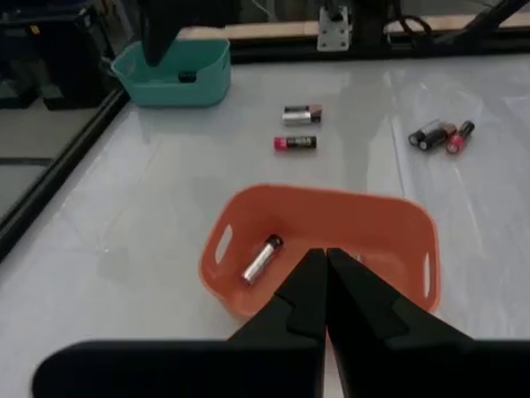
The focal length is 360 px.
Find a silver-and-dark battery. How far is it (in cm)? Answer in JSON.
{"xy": [273, 243], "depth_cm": 30.1}
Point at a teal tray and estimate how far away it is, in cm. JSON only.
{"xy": [156, 88], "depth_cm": 47.8}
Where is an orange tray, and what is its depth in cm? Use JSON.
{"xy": [379, 227], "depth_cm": 27.9}
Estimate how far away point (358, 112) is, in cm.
45.6
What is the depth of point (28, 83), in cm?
224.6
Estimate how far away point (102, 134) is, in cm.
46.8
